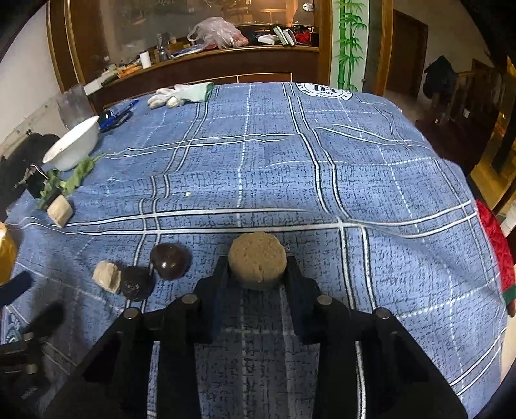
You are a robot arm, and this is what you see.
The estimated width of the round tan fruit slice is 3.2 centimeters.
The segment joining the round tan fruit slice near (257, 259) and the round white emblem near (324, 91) has a length of 38.8 centimeters.
The round tan fruit slice is at a depth of 10.3 centimeters.
The z-distance from the camera to the blue checked tablecloth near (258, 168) is 18.5 centimeters.
As the crow flies, the blue checked counter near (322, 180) to the blue checked tablecloth is 6.1 centimeters.
